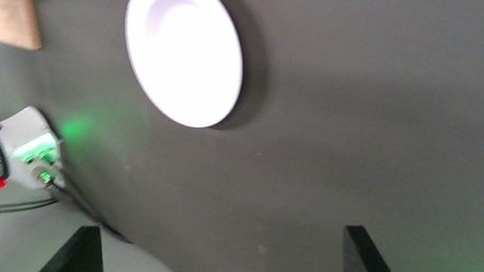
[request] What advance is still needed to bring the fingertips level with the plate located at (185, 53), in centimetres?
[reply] About 43.8 centimetres.
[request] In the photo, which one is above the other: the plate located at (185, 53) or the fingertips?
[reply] The plate located at (185, 53).
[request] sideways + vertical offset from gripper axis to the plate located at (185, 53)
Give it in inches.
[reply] 2.6 inches left and 2.7 inches up.
